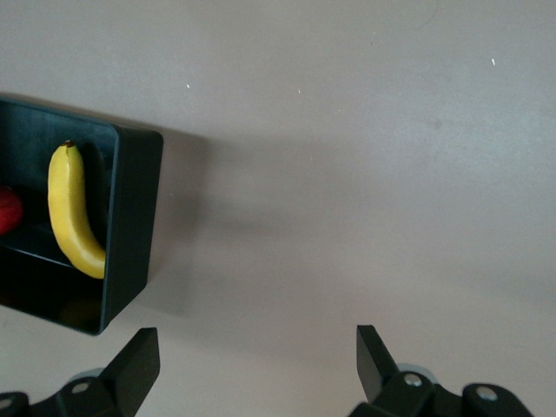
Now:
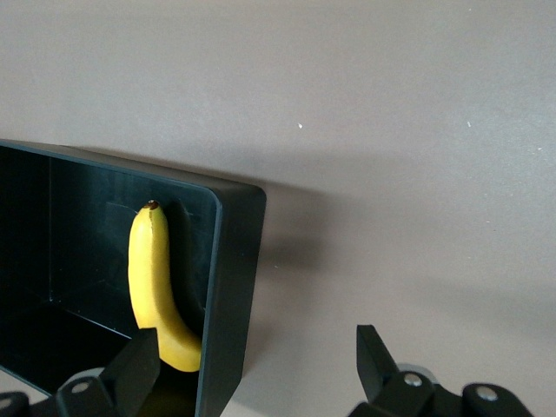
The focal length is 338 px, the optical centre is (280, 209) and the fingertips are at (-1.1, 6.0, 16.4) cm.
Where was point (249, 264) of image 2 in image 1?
[149, 191]
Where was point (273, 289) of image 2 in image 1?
[171, 214]
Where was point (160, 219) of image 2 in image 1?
[75, 155]
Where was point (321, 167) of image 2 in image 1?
[206, 119]
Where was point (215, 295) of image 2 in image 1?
[116, 215]
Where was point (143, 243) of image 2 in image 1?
[61, 174]
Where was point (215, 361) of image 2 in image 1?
[119, 269]
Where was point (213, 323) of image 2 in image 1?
[115, 238]
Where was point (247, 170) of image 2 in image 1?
[148, 119]
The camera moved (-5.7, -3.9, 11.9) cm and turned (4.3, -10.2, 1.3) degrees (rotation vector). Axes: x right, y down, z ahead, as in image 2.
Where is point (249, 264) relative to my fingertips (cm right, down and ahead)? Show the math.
In image 1: (149, 191)
Lens distortion: small
Without the rotation = (149, 191) rotated by (-4.3, 10.2, -1.3) degrees = (214, 219)
Shift in y = 219 - 264 = -45 px
Pixels from centre = 219 - 209 = 10 px
Depth = (focal length * move down - pixels from centre * move ahead) / shift = (338 * (-3.9) - 10 * 11.9) / (-45) = (-1318.2 - 119) / (-45) = -1437.2 / (-45) = 31.9 cm
Right of the camera = (x - centre x) * depth / focal length = (249 - 280) * 31.9 / 338 = -2.9 cm
Down from the camera = (y - centre y) * depth / focal length = (264 - 209) * 31.9 / 338 = 5.2 cm
From the fingertips = (right, down, depth) - fingertips = (-2.9, 5.2, 31.9) - (-1.1, 6.0, 16.4) = (-1.8, -0.8, 15.5) cm
Between the fingers? no
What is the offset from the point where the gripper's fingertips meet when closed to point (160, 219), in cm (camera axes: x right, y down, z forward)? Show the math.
In image 1: (75, 155)
Lens distortion: small
Without the rotation = (75, 155) rotated by (-4.3, 10.2, -1.3) degrees = (151, 188)
Shift in y = 188 - 219 = -31 px
Pixels from centre = 188 - 209 = -21 px
Depth = (focal length * move down - pixels from centre * move ahead) / shift = (338 * (-3.9) - (-21) * 11.9) / (-31) = (-1318.2 - (-249.9)) / (-31) = -1068.3 / (-31) = 34.5 cm
Right of the camera = (x - centre x) * depth / focal length = (160 - 280) * 34.5 / 338 = -12.2 cm
Down from the camera = (y - centre y) * depth / focal length = (219 - 209) * 34.5 / 338 = 1.0 cm
From the fingertips = (right, down, depth) - fingertips = (-12.2, 1.0, 34.5) - (-1.1, 6.0, 16.4) = (-11.1, -5.0, 18.1) cm
Between the fingers? no
